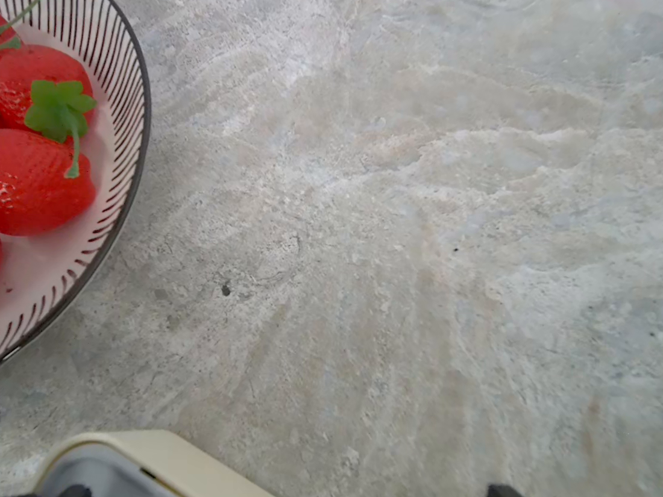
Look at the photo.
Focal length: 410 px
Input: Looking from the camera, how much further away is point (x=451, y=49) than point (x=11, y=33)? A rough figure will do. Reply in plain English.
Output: It's 2 in deeper.
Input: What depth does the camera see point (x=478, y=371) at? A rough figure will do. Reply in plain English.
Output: The camera is 7 in from point (x=478, y=371).
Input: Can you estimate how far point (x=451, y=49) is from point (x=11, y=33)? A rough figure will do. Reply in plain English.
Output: Around 8 in, point to point.
